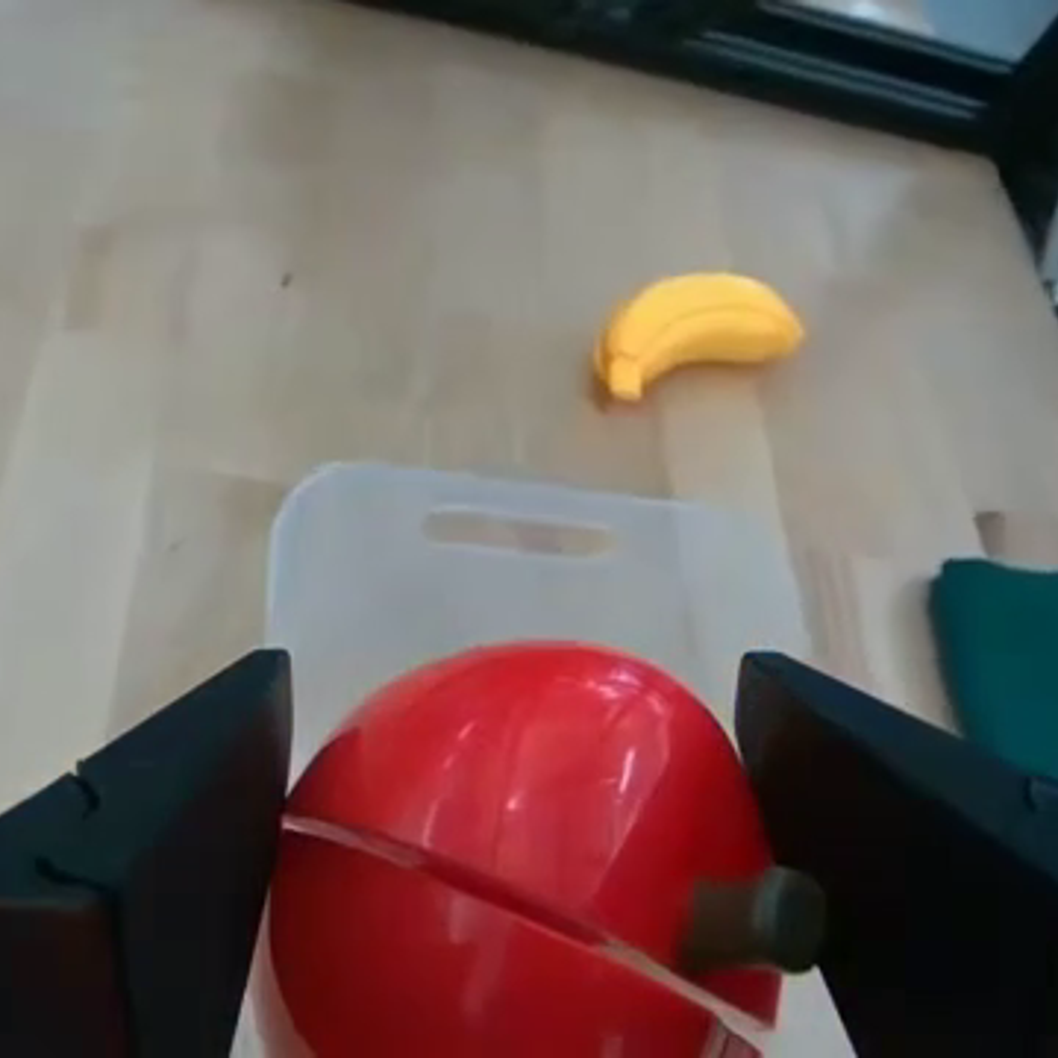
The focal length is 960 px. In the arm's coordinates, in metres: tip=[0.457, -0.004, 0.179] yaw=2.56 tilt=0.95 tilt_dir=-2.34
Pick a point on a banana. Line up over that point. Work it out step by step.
Banana: at (712, 312)
Where the gripper would land: (530, 704)
Offset right in the picture ≈ 0.130 m
Offset up in the picture ≈ 0.233 m
Picture right, in the arm's axes = (cos(yaw), sin(yaw)) = (cos(2.56), sin(2.56)) = (-0.836, 0.549)
Picture up, in the arm's axes = (-sin(yaw), cos(yaw)) = (-0.549, -0.836)
Move = offset right * picture right + offset up * picture up = 0.130 * (-0.836, 0.549) + 0.233 * (-0.549, -0.836) = (-0.237, -0.123) m
New position = tip + move = (0.457, -0.004) + (-0.237, -0.123) = (0.220, -0.127) m
Length of the move = sqrt((-0.237)^2 + (-0.123)^2) = 0.267 m
Lined up to begin with (within 0.02 m)? 0.267 >= 0.02, so no
